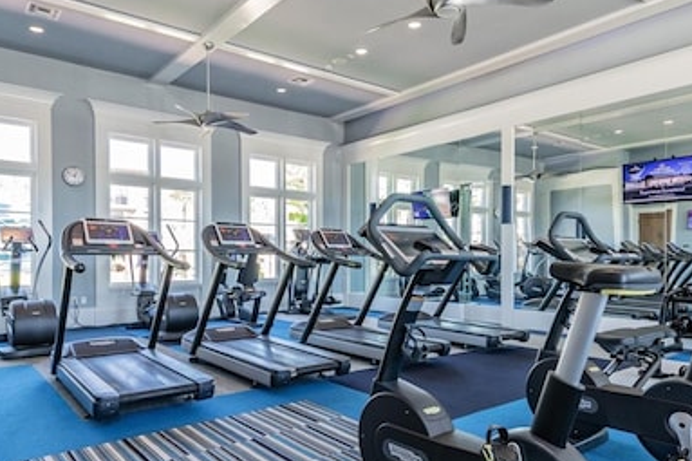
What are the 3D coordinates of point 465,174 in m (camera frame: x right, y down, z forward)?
(2.02, -0.93, 8.97)

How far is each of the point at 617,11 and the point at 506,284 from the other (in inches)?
141

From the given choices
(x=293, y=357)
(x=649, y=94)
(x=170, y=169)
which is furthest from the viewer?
(x=170, y=169)

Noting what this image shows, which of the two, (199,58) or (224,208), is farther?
(224,208)

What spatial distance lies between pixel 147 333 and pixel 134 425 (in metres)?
3.97

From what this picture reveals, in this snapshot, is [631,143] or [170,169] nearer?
[631,143]

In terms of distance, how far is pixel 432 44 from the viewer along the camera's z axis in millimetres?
7083

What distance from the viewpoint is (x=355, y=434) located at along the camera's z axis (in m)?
3.26

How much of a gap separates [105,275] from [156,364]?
4.16 meters

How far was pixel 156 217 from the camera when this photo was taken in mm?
8603

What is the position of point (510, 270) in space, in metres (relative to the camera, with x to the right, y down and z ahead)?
(2.32, 0.58, 7.37)

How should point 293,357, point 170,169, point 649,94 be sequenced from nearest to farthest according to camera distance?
1. point 293,357
2. point 649,94
3. point 170,169

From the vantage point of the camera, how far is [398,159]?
10.1m

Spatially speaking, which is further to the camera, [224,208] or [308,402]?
[224,208]

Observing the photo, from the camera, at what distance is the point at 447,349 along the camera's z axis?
562 centimetres

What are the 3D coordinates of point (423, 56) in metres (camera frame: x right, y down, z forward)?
(1.09, -2.43, 7.56)

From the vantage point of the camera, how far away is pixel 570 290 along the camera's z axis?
115 inches

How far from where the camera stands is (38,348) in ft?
18.4

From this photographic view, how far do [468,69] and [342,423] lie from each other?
6.14 metres

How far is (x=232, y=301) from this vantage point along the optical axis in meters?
8.22

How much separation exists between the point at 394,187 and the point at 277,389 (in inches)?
262

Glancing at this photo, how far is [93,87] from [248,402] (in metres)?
6.20

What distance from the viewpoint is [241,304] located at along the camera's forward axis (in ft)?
27.0
